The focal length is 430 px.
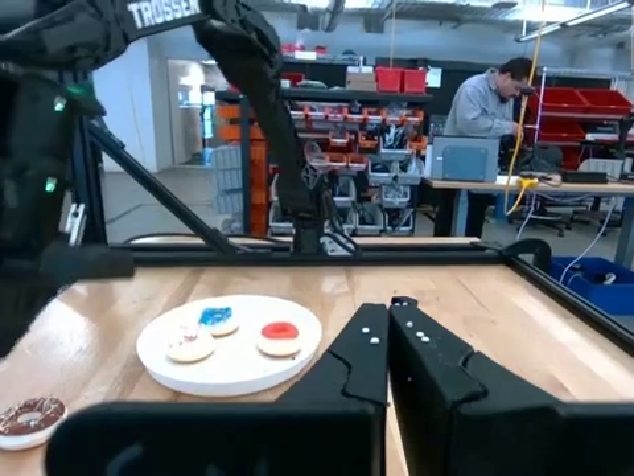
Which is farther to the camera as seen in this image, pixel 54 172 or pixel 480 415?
pixel 54 172

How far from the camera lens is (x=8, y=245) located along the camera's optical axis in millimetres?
278

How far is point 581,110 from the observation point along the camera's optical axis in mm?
3140

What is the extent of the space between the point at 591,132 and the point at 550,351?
3.486 meters

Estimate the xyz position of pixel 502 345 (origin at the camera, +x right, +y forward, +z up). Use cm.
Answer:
(21.6, 48.1, -12.5)

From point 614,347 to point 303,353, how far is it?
14.35 inches

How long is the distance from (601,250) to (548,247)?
9.773 feet

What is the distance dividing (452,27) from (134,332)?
5.048 metres

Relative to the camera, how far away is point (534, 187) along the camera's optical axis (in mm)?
2105

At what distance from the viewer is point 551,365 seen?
44.0cm

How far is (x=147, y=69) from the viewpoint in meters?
4.577

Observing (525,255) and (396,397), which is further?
(525,255)

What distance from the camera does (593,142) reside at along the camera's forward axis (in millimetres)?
3132

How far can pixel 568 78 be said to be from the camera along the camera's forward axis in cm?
444.2

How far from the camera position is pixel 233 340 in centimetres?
47.6

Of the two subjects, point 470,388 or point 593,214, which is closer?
point 470,388

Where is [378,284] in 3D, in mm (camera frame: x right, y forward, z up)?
(97, 665, -73)
